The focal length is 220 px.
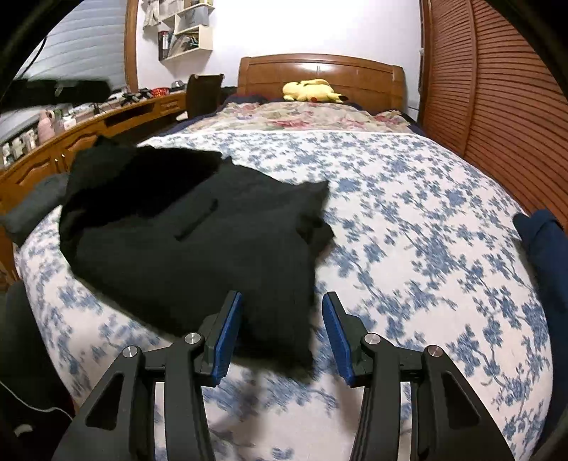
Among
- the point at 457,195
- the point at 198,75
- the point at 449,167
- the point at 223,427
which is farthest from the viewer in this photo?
the point at 198,75

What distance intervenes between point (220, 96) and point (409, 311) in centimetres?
194.1

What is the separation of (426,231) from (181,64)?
2.56 m

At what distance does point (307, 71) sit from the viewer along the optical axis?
1451 mm

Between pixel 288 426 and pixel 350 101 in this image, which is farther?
pixel 350 101

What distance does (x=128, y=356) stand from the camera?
0.06m

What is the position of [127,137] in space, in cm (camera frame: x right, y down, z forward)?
(-114.2, -77.5, 119.6)

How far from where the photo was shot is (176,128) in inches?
41.22

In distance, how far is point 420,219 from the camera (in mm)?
318

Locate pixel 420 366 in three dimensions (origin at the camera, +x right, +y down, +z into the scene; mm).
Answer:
(52, 47, 66)

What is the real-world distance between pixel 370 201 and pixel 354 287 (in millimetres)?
209

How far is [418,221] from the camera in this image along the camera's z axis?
31.4cm

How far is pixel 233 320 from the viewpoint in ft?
0.32

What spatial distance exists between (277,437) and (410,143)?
80.5 cm

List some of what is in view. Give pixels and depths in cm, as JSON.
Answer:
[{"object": "headboard", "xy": [319, 71], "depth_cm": 143.3}, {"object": "yellow plush", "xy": [312, 90], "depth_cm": 142.3}]

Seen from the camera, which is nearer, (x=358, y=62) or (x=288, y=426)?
(x=288, y=426)

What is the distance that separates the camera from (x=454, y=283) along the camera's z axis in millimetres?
205

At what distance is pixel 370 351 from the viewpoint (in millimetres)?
73
